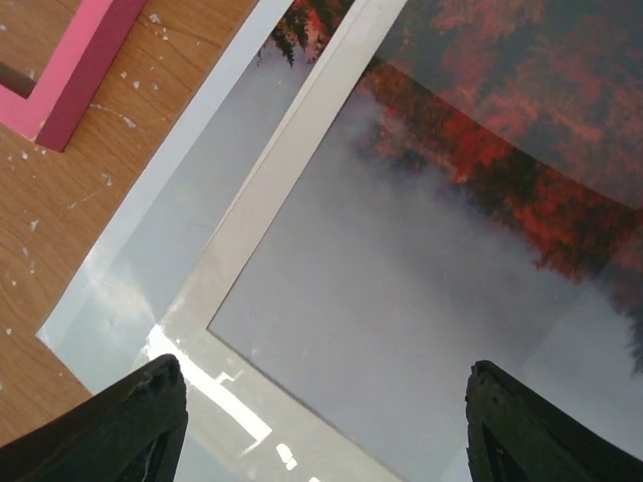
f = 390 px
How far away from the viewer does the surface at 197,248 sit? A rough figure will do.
9 inches.

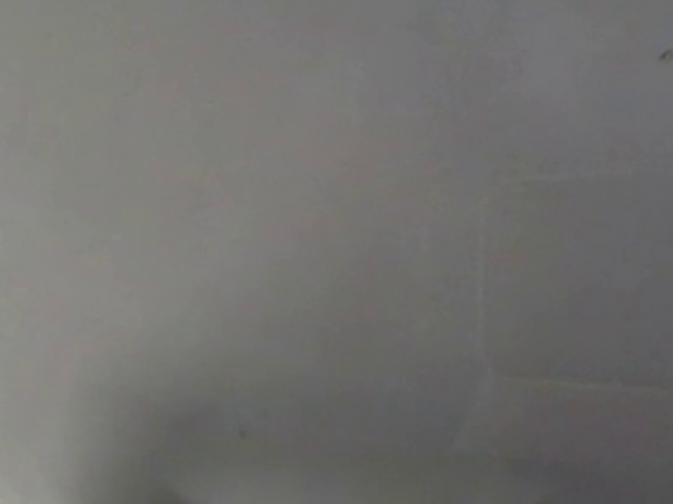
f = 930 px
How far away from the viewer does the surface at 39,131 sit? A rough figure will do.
4 inches.

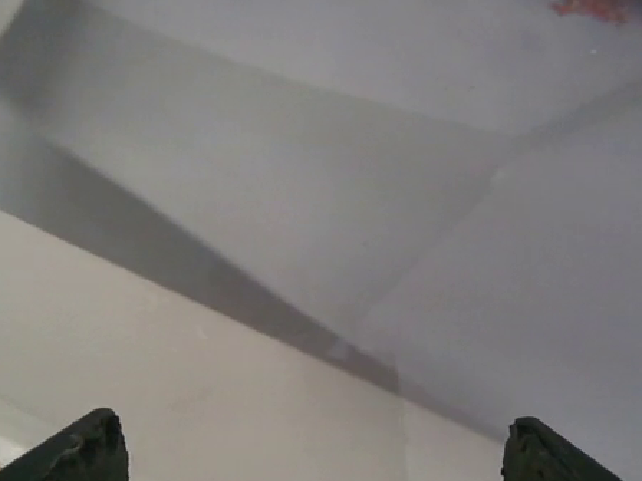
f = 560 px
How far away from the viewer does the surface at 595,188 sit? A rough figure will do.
6 inches.

